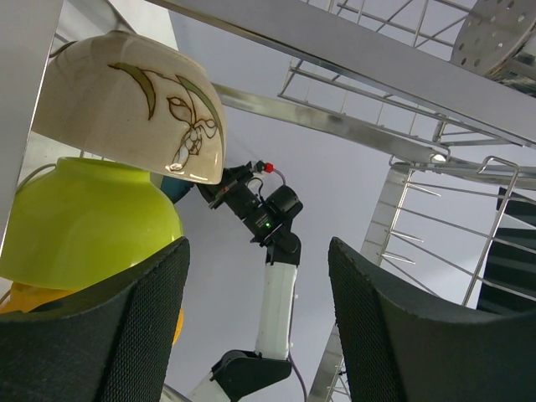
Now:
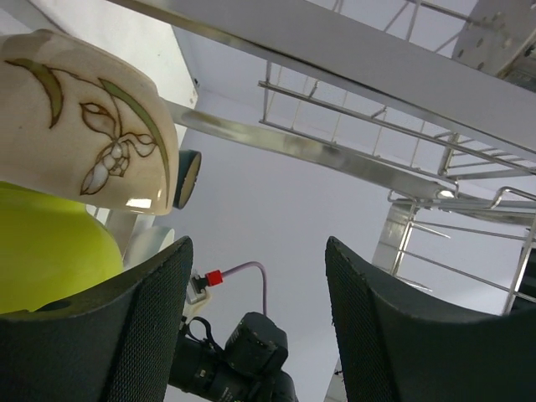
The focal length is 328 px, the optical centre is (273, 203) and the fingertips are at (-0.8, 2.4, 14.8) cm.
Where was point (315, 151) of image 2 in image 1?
[322, 120]
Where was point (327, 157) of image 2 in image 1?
[333, 125]
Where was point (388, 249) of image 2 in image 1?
[386, 207]
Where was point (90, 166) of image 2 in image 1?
[177, 148]
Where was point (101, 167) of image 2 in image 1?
[184, 149]
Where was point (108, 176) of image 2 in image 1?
[188, 155]
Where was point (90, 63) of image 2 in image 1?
[167, 62]
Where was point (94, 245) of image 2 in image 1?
[161, 209]
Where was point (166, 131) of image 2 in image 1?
[221, 115]
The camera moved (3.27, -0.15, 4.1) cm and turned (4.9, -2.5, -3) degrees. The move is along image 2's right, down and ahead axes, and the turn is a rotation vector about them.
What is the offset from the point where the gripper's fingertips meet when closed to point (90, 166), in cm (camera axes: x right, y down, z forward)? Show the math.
In image 1: (177, 148)
Lens distortion: small
Corrected for the turn = (177, 148) rotated by (-4.9, 2.5, 3) degrees = (196, 173)
Parallax in x = 196 - 90 = 106 px
Pixels from centre = 196 - 273 = -77 px
Depth = (focal length * move right - pixels from centre * move ahead) / parallax = (328 * 3.27 - (-77) * 4.1) / 106 = (1072.56 - (-315.7)) / 106 = 1388.26 / 106 = 13.1 cm
Right of the camera = (x - centre x) * depth / focal length = (90 - 273) * 13.1 / 328 = -7.3 cm
Down from the camera = (y - centre y) * depth / focal length = (166 - 203) * 13.1 / 328 = -1.5 cm
From the fingertips = (right, down, depth) - fingertips = (-7.3, -1.5, 13.1) - (-0.8, 2.4, 14.8) = (-6.5, -3.9, -1.7) cm
Is that point where the fingertips would close? no
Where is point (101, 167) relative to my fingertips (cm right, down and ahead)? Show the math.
In image 1: (184, 149)
Lens distortion: small
Corrected for the turn = (184, 149) rotated by (-4.9, 2.5, 3) degrees = (202, 174)
Parallax in x = 202 - 101 = 101 px
Pixels from centre = 202 - 273 = -71 px
Depth = (focal length * move right - pixels from centre * move ahead) / parallax = (328 * 3.27 - (-71) * 4.1) / 101 = (1072.56 - (-291.1)) / 101 = 1363.66 / 101 = 13.5 cm
Right of the camera = (x - centre x) * depth / focal length = (101 - 273) * 13.5 / 328 = -7.1 cm
Down from the camera = (y - centre y) * depth / focal length = (167 - 203) * 13.5 / 328 = -1.5 cm
From the fingertips = (right, down, depth) - fingertips = (-7.1, -1.5, 13.5) - (-0.8, 2.4, 14.8) = (-6.3, -3.9, -1.3) cm
Is that point where the fingertips would close? no
